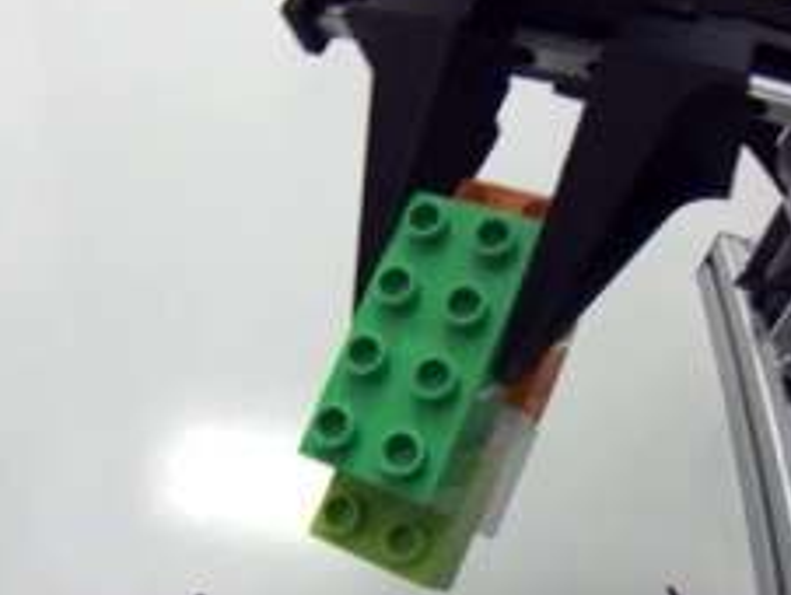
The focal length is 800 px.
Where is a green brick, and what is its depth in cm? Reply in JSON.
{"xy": [407, 404], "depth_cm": 15.7}
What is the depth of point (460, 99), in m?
0.180
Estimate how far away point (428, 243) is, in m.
0.164
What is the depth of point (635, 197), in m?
0.163
